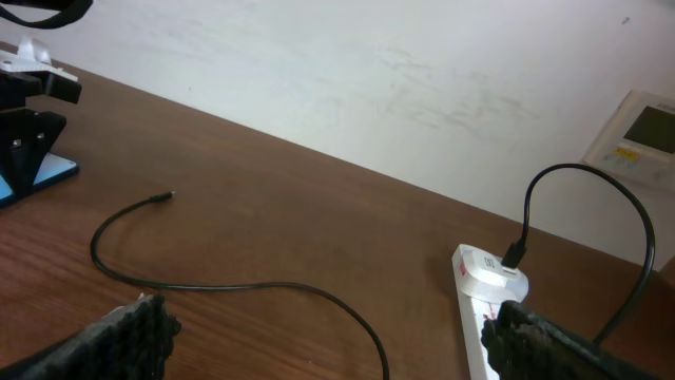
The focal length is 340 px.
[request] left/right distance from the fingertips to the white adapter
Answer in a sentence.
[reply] To be in line with the white adapter, the fingertips should slide 6.2 inches right.
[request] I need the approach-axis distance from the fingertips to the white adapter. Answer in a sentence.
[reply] Moving straight along its axis, the tool tip reaches the level of the white adapter after 8.0 inches.
